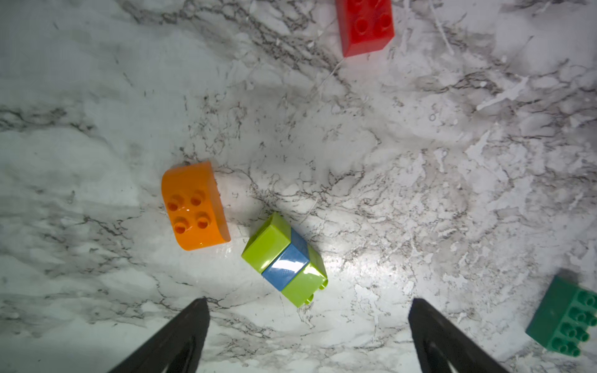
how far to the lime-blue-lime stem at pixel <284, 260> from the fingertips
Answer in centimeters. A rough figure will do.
5 cm.

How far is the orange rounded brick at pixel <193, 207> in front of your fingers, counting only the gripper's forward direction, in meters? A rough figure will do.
0.06 m.

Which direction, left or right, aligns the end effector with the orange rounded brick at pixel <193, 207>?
Left.

